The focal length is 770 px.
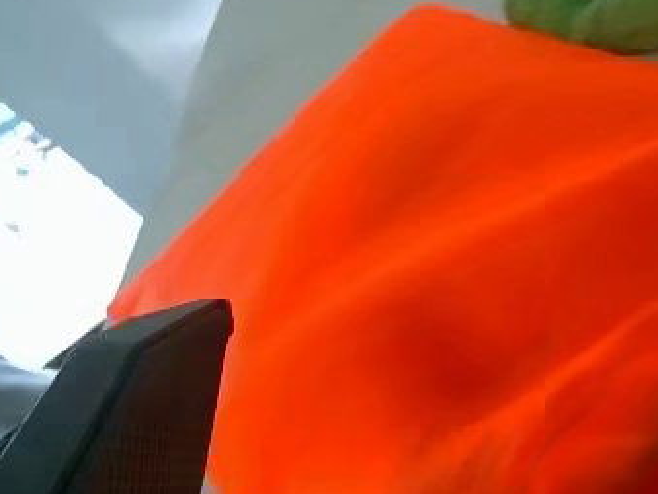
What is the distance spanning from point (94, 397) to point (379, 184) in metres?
0.144

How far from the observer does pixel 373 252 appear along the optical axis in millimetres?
192

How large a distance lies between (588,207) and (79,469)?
11.0 cm

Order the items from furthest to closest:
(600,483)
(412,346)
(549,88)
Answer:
(549,88) → (412,346) → (600,483)

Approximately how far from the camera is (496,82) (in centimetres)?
20.2

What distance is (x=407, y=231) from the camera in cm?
18.9

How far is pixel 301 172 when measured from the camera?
0.774 ft

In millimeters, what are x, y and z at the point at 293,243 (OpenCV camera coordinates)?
(-9, -1, 213)

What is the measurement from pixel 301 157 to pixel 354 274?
67 millimetres

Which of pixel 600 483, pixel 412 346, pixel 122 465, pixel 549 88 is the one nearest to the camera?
pixel 122 465

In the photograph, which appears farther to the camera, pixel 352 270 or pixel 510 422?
pixel 352 270

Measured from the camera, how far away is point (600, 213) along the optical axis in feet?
0.467

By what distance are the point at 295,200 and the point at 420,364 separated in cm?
9.0

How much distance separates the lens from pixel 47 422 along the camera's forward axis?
68mm

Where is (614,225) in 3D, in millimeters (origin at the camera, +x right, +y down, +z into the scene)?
(53, -4, 140)

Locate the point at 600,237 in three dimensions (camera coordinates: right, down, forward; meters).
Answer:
(0.051, -0.002, 0.141)

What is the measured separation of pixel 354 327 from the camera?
156mm

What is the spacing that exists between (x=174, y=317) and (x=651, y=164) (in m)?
0.094

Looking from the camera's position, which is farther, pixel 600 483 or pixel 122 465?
pixel 600 483

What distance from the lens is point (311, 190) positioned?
0.730 ft

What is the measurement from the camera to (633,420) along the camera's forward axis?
4.15 inches

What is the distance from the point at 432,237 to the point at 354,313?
26 millimetres
